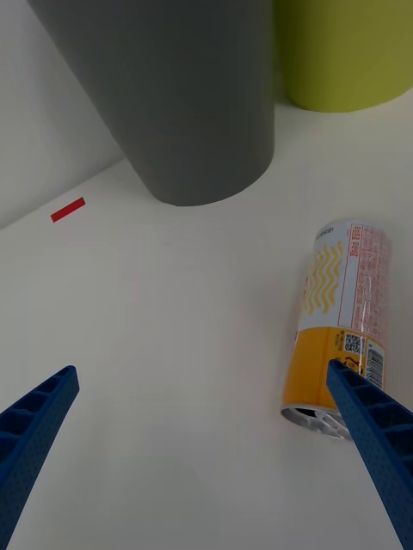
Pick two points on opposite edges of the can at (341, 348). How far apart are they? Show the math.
Actual span ≈ 13.5 cm
Edge pixels: (324, 433), (367, 223)
Span in pixels = √((367 − 324)² + (433 − 223)²) = 214 px
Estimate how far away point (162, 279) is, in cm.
31.0
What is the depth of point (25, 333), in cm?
31.7
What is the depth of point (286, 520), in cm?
18.2
